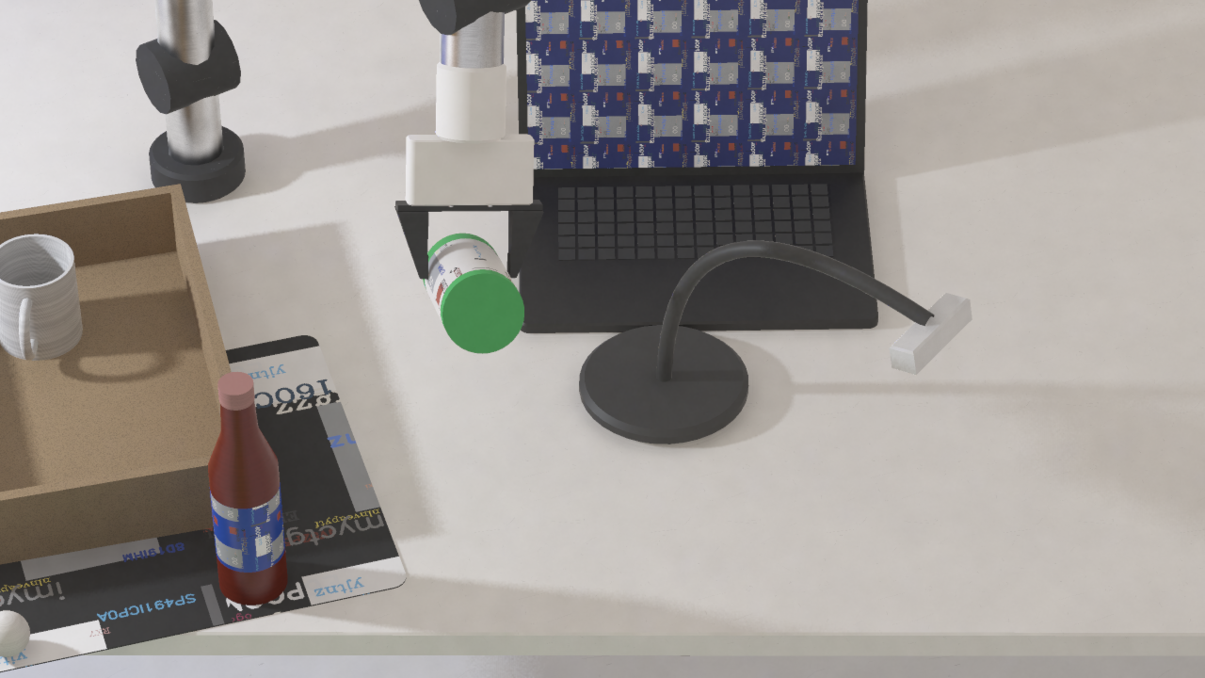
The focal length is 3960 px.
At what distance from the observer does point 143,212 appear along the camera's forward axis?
12.395 feet

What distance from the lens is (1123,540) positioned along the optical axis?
350.8 cm

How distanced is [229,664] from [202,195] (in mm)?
669

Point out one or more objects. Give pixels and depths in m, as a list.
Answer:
- mug [39,298]: 3.649 m

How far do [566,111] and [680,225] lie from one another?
16.0 cm

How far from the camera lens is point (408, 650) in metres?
3.439

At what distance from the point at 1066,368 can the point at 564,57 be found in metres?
0.575

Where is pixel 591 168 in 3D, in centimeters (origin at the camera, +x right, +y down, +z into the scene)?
(-1.1, -16.8, 388.4)

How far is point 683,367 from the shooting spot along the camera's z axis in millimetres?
3662

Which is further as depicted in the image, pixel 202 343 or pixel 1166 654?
pixel 202 343

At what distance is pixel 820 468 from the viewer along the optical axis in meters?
3.582

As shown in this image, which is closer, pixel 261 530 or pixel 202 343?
pixel 261 530

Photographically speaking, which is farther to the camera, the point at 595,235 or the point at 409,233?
the point at 595,235

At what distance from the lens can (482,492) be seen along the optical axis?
3561 millimetres

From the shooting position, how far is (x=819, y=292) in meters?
3.752

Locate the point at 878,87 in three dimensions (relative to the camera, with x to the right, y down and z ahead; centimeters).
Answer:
(28.0, -25.5, 401.5)

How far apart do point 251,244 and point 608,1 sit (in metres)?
0.417

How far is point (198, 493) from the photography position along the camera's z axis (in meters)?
3.497
